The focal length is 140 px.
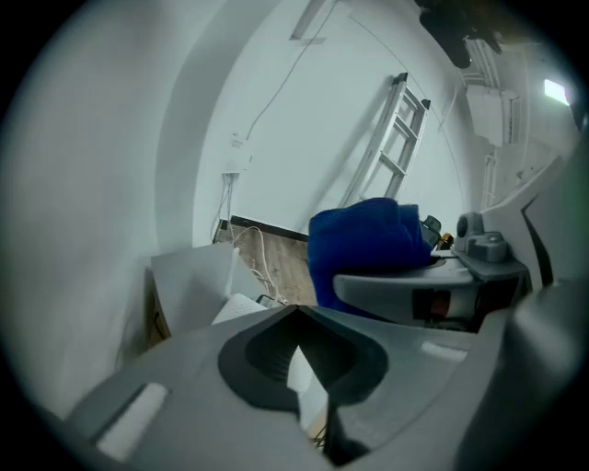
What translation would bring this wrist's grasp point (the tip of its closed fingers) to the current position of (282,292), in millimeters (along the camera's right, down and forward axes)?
(-88, 282, 691)

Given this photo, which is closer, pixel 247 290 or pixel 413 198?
pixel 247 290

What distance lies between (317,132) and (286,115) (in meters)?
0.256

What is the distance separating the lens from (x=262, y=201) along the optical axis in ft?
3.652

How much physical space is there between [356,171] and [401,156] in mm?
521

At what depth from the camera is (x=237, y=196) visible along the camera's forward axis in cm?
103.5

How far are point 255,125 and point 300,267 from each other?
3.343ft

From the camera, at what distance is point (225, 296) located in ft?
0.765

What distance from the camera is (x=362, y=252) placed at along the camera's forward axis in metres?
0.100

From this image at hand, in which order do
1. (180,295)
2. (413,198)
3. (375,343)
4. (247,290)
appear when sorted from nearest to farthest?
(375,343) < (180,295) < (247,290) < (413,198)

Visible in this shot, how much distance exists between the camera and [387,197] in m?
1.078

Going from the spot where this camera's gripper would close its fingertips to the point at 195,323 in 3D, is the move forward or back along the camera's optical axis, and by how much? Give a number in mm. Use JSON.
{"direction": "forward", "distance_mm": 77}

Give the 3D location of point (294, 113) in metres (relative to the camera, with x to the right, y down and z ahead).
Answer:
(-0.009, -0.864, 0.785)

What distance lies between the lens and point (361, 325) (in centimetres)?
7.0

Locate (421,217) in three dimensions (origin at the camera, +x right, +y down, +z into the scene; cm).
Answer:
(201.1, -30.3, 174.5)

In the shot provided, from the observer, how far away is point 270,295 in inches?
11.75

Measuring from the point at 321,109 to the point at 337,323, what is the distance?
4.054ft

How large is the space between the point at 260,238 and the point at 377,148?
3.767 feet

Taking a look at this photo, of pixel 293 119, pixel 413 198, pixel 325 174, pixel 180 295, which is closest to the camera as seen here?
pixel 180 295

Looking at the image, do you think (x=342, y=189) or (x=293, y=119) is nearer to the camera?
(x=293, y=119)

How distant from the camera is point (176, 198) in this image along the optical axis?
280mm

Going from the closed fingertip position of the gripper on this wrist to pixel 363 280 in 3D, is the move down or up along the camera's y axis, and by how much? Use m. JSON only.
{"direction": "up", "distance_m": 0.021}

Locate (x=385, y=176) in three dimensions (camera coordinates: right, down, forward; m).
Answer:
(0.925, -0.624, 1.220)

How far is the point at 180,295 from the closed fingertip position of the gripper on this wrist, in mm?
258

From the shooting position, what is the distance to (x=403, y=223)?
85mm

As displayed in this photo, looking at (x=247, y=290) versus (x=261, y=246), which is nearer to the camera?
(x=247, y=290)

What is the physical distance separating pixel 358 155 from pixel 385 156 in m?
0.275
